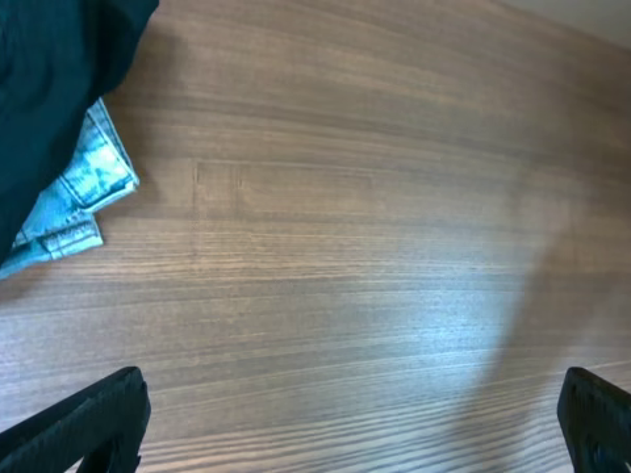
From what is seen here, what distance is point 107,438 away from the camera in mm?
85

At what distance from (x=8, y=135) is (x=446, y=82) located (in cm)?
43.2

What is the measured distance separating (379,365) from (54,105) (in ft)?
1.048

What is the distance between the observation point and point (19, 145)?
10.14 inches

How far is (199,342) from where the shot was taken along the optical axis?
0.346 metres

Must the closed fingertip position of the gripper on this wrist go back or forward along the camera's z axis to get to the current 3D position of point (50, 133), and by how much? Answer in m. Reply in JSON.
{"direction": "forward", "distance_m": 0.169}

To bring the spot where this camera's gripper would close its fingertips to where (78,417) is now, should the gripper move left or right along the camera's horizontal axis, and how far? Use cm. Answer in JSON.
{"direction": "left", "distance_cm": 4.9}

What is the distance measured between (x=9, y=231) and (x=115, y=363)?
115mm

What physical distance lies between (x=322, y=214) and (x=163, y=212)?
0.139 metres

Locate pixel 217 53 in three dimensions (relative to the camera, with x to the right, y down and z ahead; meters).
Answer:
(-0.089, -0.169, 0.402)

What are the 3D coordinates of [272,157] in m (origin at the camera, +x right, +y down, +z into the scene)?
(-0.038, -0.074, 0.401)

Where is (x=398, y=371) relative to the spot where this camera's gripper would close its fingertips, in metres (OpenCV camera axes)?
(0.072, 0.095, 0.308)

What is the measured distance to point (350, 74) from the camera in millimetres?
452

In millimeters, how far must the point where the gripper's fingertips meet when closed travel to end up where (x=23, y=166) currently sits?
251

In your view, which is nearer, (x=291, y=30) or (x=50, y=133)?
(x=50, y=133)

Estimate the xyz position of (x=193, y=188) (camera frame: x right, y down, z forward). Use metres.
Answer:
(-0.101, -0.040, 0.370)

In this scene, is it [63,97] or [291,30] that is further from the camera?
[291,30]

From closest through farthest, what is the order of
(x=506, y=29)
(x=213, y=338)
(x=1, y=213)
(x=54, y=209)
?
(x=1, y=213)
(x=54, y=209)
(x=213, y=338)
(x=506, y=29)

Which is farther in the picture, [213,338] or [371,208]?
[371,208]

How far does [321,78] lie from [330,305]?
9.06 inches

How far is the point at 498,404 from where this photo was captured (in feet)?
1.436

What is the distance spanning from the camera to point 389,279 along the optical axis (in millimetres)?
420

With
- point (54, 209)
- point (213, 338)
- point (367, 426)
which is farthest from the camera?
point (367, 426)

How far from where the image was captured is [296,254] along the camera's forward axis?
39.1cm

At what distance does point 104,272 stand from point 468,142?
40.3 centimetres

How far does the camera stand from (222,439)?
13.29 inches

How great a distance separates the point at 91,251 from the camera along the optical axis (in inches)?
13.11
